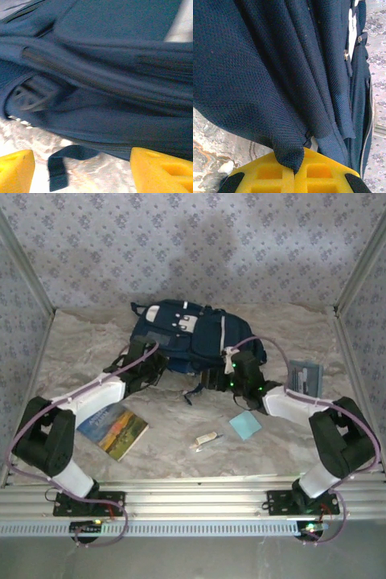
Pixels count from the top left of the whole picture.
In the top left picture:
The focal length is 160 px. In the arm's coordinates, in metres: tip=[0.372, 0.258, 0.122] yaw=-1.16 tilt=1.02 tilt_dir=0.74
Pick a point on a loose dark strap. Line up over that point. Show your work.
Loose dark strap: pixel (58, 169)
Going straight down, the gripper lands at: (125, 165)
Gap right in the picture: about -0.091 m
Gap up in the picture: about -0.001 m
Picture right, in the arm's axes = (cos(yaw), sin(yaw)) = (cos(-1.16), sin(-1.16)) = (0.399, -0.917)
Picture up, in the arm's axes = (-sin(yaw), cos(yaw)) = (0.917, 0.399)
Move = gap right * picture right + gap up * picture up = -0.091 * (0.399, -0.917) + (-0.001) * (0.917, 0.399) = (-0.037, 0.083) m
Target = tip + move = (0.372, 0.258) + (-0.037, 0.083) = (0.335, 0.341) m
Length of the move = sqrt((-0.037)^2 + 0.083^2) = 0.091 m
Lined up to begin with (within 0.02 m)? 0.091 >= 0.02, so no
